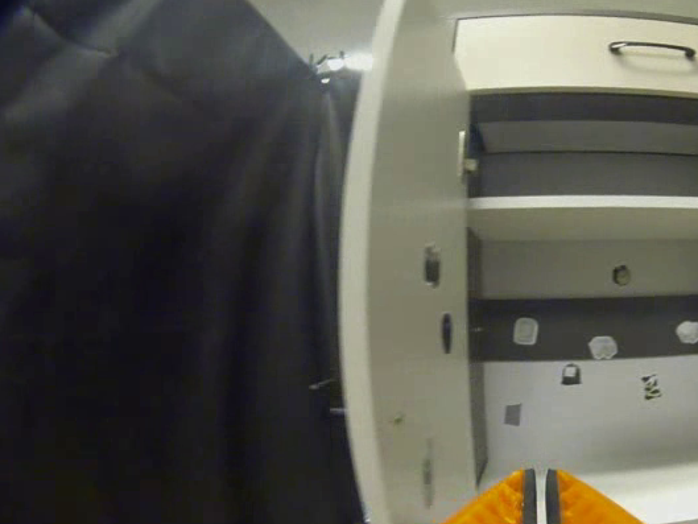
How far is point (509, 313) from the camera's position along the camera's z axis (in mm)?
680

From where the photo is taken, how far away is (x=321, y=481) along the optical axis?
0.874 meters

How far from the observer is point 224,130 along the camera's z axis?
741 millimetres

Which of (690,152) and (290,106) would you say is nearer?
(690,152)

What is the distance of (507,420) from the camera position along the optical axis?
0.656m

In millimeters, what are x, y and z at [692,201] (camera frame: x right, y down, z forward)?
(371, -88, 350)

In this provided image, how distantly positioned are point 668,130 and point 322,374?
0.877m

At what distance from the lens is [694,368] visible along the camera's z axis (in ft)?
1.684

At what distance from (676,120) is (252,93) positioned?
0.771 m

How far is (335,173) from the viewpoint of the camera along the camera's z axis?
1.015m

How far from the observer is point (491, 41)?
46.6 centimetres

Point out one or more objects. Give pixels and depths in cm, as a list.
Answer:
- shoe cabinet (620, 57): 38.9 cm

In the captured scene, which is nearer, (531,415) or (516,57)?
(516,57)

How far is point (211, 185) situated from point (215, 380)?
364mm

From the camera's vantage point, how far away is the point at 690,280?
0.539 metres

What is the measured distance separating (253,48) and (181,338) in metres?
0.632

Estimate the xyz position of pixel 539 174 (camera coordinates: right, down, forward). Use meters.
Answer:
(0.326, -0.182, 0.680)

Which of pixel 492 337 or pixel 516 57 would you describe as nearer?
pixel 516 57
